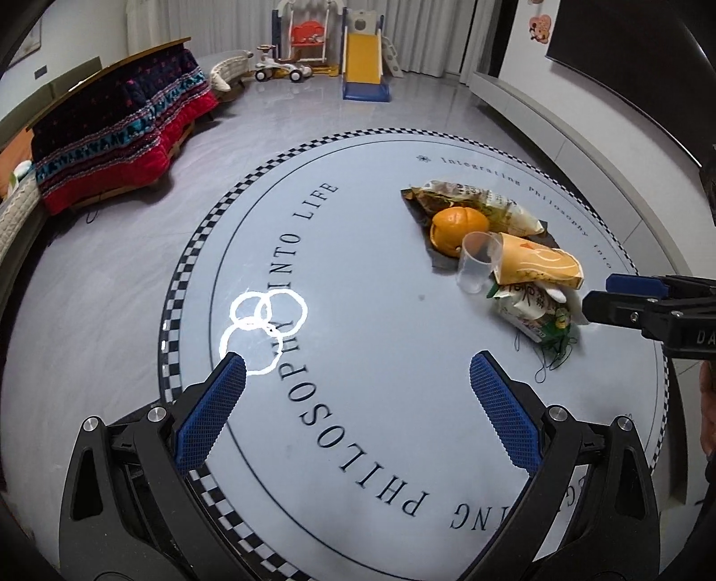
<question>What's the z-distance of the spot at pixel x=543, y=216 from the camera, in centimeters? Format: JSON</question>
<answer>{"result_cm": 39.1}</answer>
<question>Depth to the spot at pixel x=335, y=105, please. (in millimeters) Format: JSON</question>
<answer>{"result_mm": 1644}</answer>
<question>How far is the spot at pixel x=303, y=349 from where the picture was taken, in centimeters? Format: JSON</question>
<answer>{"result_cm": 23.2}</answer>
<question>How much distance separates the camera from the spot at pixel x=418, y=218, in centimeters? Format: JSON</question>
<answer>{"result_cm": 34.0}</answer>
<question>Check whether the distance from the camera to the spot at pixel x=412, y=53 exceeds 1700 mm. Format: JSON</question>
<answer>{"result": true}</answer>
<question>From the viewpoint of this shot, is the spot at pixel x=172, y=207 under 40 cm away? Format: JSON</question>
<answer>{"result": false}</answer>
